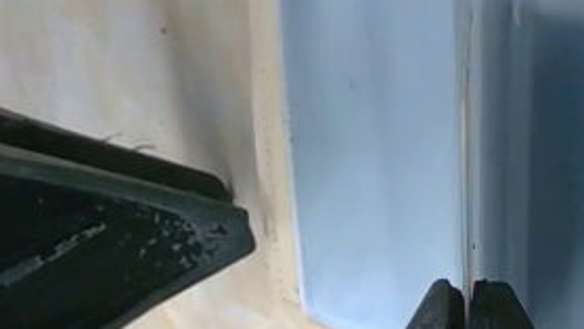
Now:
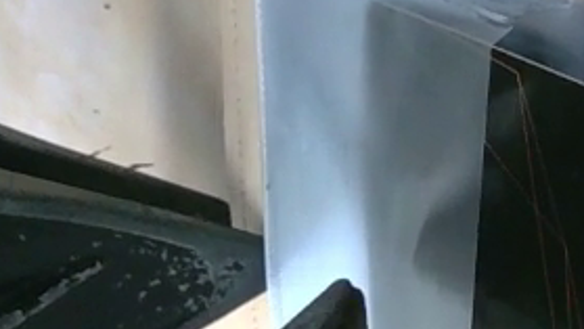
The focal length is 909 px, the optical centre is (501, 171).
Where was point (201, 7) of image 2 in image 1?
[228, 16]
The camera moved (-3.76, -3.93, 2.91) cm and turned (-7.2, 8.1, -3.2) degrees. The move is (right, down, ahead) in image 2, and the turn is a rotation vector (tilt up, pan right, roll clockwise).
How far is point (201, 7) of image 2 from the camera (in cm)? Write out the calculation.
In image 1: (228, 16)
Lens distortion: small
Without the rotation = (228, 16) rotated by (7.2, -8.1, 3.2) degrees = (82, -138)
Disparity in y = -138 - 7 = -145 px
Pixels from centre = -138 - 171 = -309 px
Depth = (focal length * move down - pixels from centre * move ahead) / disparity = (909 * (-3.93) - (-309) * 2.91) / (-145) = (-3572.37 - (-899.19)) / (-145) = -2673.18 / (-145) = 18.4 cm
